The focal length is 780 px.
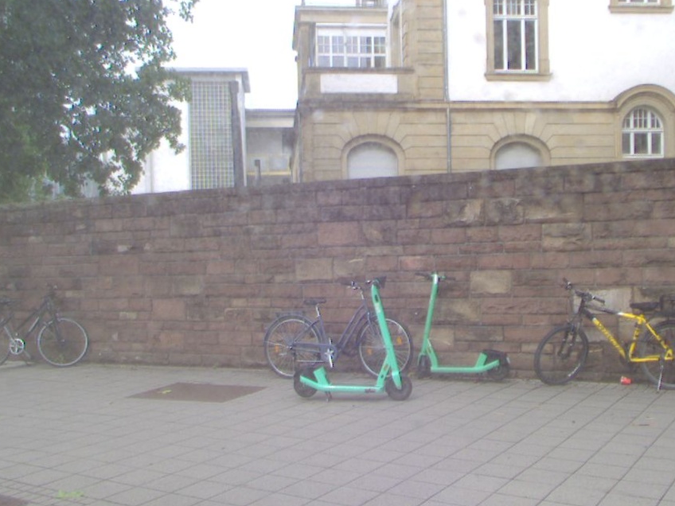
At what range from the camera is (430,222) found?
9.00m

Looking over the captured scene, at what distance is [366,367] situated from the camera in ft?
28.8

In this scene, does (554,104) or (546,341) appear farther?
(554,104)

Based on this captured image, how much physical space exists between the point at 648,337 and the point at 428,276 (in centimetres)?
238

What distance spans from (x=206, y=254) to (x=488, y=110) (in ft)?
52.4

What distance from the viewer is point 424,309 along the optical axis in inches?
354

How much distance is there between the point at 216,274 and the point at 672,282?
5.50 metres

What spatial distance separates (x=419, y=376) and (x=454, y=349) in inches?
19.9

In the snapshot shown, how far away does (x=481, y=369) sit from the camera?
8.30 meters

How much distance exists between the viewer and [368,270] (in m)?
9.31

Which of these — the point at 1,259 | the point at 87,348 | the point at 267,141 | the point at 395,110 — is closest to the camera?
the point at 87,348

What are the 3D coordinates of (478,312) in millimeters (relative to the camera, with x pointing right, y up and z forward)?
(1584, -639, 8725)

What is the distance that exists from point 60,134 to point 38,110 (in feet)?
3.21

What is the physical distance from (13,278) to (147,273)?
2471 mm

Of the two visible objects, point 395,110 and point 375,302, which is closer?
point 375,302

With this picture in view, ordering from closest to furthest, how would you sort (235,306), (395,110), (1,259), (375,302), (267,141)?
1. (375,302)
2. (235,306)
3. (1,259)
4. (395,110)
5. (267,141)

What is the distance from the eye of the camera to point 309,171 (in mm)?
24011

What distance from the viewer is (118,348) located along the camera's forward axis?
10.8m

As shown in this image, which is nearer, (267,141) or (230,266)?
(230,266)

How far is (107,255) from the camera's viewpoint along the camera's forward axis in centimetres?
1094

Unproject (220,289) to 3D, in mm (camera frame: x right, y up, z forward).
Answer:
(-1510, -462, 10167)

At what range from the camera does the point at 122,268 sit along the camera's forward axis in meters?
10.9

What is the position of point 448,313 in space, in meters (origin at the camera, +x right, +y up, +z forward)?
(1.27, -0.67, 8.88)
